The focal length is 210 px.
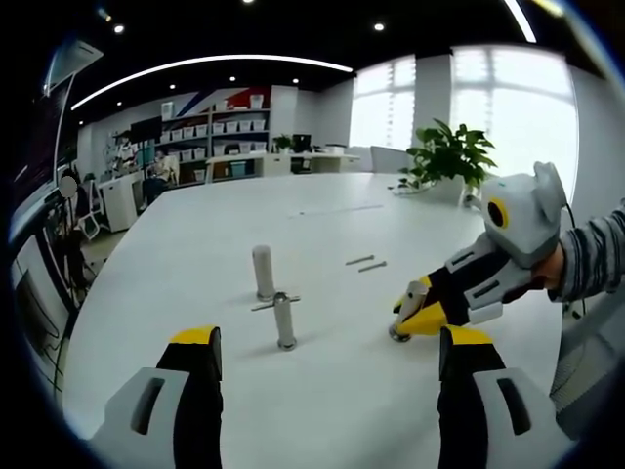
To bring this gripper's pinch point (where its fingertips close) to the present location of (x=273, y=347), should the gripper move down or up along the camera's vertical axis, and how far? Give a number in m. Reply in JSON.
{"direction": "down", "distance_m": 0.044}

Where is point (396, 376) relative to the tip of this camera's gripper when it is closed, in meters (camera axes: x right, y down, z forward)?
(0.061, 0.065, 0.033)

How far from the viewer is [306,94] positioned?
4629 millimetres

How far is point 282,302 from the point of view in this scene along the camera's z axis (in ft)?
0.492

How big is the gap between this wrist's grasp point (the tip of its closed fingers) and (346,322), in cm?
10.2

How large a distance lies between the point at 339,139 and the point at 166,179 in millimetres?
3775

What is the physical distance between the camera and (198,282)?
246mm

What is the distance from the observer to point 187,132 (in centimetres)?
342.8

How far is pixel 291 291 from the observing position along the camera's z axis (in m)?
0.253

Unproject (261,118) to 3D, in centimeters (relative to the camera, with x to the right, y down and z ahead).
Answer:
(-152.1, -285.4, 413.6)

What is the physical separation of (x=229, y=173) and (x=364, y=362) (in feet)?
15.111

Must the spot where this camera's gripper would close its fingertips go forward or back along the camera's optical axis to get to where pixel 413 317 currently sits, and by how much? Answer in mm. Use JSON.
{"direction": "forward", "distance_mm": 51}

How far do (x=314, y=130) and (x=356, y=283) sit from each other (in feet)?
18.884

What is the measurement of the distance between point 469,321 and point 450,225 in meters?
0.463

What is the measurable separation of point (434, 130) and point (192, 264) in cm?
95.1

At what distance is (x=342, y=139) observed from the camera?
428.6cm

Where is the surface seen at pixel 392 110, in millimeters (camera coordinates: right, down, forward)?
(1136, -2200, 2927)

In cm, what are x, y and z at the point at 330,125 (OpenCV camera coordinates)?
(12.1, -280.9, 457.1)

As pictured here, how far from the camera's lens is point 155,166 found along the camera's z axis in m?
2.664

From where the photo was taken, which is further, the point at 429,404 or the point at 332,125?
the point at 332,125

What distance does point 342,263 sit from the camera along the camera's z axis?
32.0cm

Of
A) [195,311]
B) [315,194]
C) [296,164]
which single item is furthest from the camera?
[296,164]

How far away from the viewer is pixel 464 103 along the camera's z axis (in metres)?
1.789

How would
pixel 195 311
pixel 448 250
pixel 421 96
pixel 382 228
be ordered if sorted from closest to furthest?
pixel 195 311, pixel 448 250, pixel 382 228, pixel 421 96

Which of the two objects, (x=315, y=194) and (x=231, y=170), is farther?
(x=231, y=170)

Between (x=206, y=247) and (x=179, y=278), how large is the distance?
0.319ft
